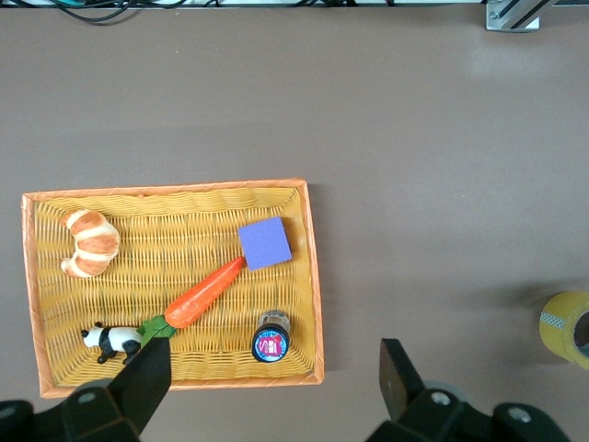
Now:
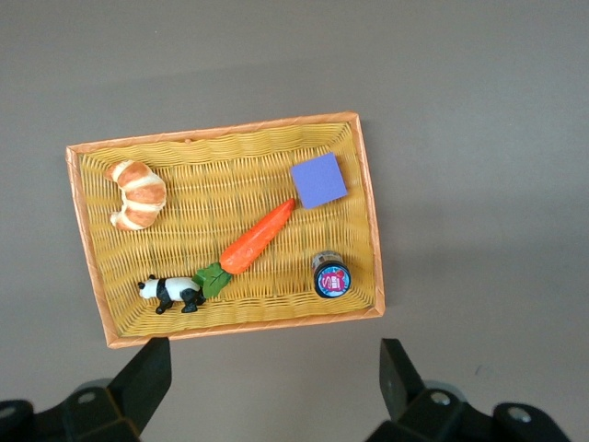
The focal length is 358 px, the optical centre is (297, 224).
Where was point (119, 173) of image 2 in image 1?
[73, 222]
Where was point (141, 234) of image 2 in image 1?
[91, 281]
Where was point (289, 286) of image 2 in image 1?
[235, 343]
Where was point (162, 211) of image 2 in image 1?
[115, 259]
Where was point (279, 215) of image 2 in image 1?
[227, 273]
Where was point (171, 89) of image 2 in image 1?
[134, 143]
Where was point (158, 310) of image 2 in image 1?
[100, 360]
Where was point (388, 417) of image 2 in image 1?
on the gripper
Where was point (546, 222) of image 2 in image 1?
[496, 294]
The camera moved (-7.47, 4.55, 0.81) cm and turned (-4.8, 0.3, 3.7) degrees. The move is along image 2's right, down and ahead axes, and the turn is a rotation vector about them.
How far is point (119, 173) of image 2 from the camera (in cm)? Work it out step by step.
Same point in image 1: (73, 222)
Lens distortion: small
Corrected for the turn = (73, 222) rotated by (4.8, -0.3, -3.7) degrees = (69, 207)
Disparity in x = 69 - 119 = -50 px
Pixels from centre = 69 - 297 = -228 px
Depth = (focal length * move right - pixels from centre * move ahead) / disparity = (358 * (-7.47) - (-228) * 0.81) / (-50) = (-2674.26 - (-184.68)) / (-50) = -2489.58 / (-50) = 49.8 cm
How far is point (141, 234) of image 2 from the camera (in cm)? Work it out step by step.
Same point in image 1: (91, 281)
Lens distortion: small
Corrected for the turn = (91, 281) rotated by (4.8, -0.3, -3.7) degrees = (94, 264)
Disparity in x = 94 - 141 = -47 px
Pixels from centre = 94 - 297 = -203 px
Depth = (focal length * move right - pixels from centre * move ahead) / disparity = (358 * (-7.47) - (-203) * 0.81) / (-47) = (-2674.26 - (-164.43)) / (-47) = -2509.83 / (-47) = 53.4 cm
